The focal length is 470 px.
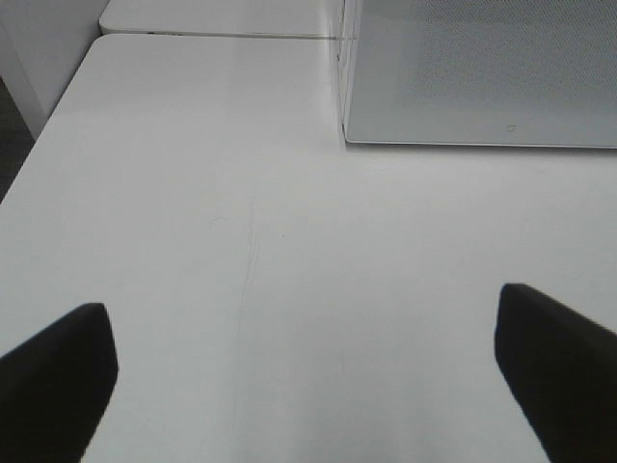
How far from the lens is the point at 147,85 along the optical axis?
0.618m

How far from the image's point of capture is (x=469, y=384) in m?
0.367

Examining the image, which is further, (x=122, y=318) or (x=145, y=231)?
(x=145, y=231)

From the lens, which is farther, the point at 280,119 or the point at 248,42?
the point at 248,42

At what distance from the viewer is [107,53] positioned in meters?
0.664

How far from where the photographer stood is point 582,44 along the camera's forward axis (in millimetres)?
439

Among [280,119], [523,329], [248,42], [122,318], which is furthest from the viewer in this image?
[248,42]

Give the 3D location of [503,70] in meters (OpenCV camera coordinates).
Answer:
(0.189, -0.134, 0.459)

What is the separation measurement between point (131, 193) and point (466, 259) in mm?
338

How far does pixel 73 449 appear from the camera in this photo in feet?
0.332

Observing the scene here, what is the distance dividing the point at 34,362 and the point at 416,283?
371 mm

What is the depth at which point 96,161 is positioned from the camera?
1.711 feet

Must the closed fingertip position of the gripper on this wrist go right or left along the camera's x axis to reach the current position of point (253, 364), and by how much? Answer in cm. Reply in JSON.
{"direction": "left", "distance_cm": 4.2}

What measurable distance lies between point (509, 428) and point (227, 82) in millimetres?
498

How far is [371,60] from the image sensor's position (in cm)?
45.0

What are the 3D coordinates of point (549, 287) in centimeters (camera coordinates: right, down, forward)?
(21.4, 6.9, 42.5)

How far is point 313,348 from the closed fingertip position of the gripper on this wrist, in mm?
274

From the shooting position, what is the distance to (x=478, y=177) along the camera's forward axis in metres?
0.517

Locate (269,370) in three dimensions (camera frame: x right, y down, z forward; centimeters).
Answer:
(-2.9, 12.4, 37.0)

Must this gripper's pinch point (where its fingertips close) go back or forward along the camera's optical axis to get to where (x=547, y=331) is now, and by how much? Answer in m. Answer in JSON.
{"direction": "back", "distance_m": 0.021}

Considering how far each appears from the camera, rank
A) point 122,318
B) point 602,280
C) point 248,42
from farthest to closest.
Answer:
point 248,42 > point 602,280 > point 122,318

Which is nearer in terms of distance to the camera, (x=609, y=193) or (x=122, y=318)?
(x=122, y=318)

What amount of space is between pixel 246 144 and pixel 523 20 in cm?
30.2

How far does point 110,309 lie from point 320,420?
196 millimetres

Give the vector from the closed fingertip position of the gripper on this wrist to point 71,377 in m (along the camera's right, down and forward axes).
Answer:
(-0.049, 0.003, -0.020)

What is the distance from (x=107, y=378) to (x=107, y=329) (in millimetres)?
12

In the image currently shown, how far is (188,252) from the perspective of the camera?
0.443m
